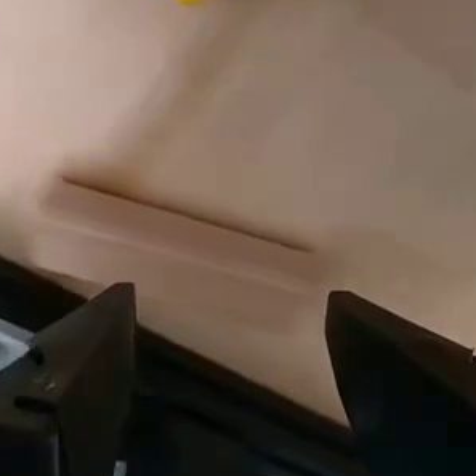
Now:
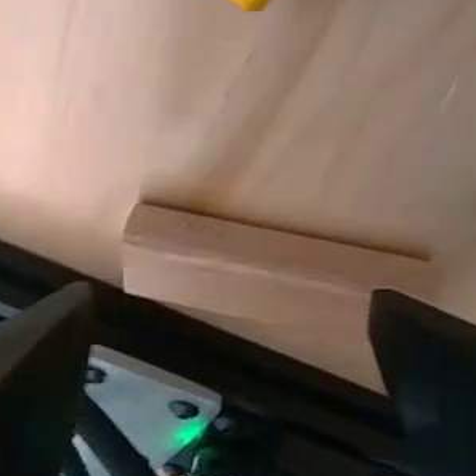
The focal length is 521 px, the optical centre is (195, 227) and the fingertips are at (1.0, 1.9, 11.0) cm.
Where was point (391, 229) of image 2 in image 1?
[285, 222]
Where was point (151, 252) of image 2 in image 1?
[65, 225]
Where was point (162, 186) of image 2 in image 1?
[81, 165]
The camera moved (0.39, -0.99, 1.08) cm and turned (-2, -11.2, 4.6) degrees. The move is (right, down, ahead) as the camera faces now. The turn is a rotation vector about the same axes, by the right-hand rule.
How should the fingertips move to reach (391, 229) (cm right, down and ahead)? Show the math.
Match in image 1: (285, 222)
Lens distortion: small
Corrected for the turn = (285, 222) rotated by (2, 11.2, -4.6) degrees = (394, 191)
Parallax in y = 191 - 229 = -38 px
Pixels from centre = 191 - 227 = -36 px
Depth = (focal length * move down - pixels from centre * move ahead) / parallax = (521 * (-0.99) - (-36) * 1.08) / (-38) = (-515.79 - (-38.88)) / (-38) = -476.91 / (-38) = 12.6 cm
Right of the camera = (x - centre x) * depth / focal length = (391 - 195) * 12.6 / 521 = 4.7 cm
Down from the camera = (y - centre y) * depth / focal length = (229 - 227) * 12.6 / 521 = 0.0 cm
From the fingertips = (right, down, depth) - fingertips = (4.7, 0.0, 12.6) - (1.0, 1.9, 11.0) = (3.7, -1.9, 1.6) cm
Is that point where the fingertips would close? no
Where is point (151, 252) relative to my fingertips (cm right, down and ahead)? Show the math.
Match in image 1: (65, 225)
Lens distortion: small
Corrected for the turn = (65, 225) rotated by (2, 11.2, -4.6) degrees = (169, 213)
Parallax in y = 213 - 252 = -39 px
Pixels from centre = 213 - 227 = -14 px
Depth = (focal length * move down - pixels from centre * move ahead) / parallax = (521 * (-0.99) - (-14) * 1.08) / (-39) = (-515.79 - (-15.12)) / (-39) = -500.67 / (-39) = 12.8 cm
Right of the camera = (x - centre x) * depth / focal length = (151 - 195) * 12.8 / 521 = -1.1 cm
Down from the camera = (y - centre y) * depth / focal length = (252 - 227) * 12.8 / 521 = 0.6 cm
From the fingertips = (right, down, depth) - fingertips = (-1.1, 0.6, 12.8) - (1.0, 1.9, 11.0) = (-2.1, -1.3, 1.8) cm
Is that point where the fingertips would close? no
